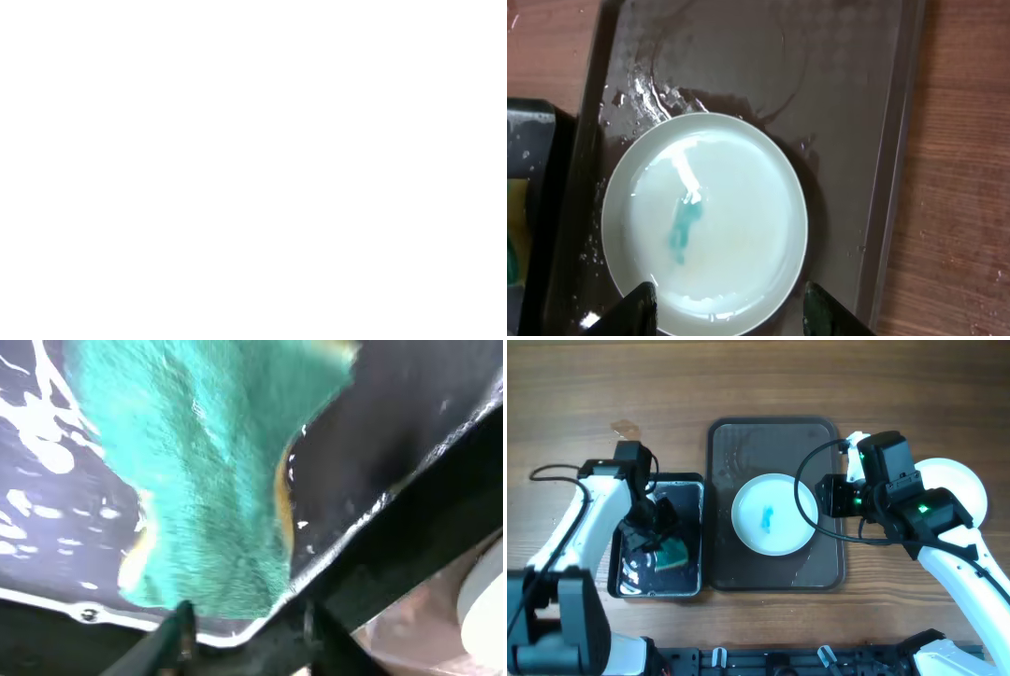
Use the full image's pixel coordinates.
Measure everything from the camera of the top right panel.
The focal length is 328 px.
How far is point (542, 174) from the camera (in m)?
0.310
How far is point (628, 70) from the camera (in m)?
0.334
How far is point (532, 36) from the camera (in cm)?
39.5
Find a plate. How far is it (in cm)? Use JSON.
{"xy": [712, 234], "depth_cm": 28.1}
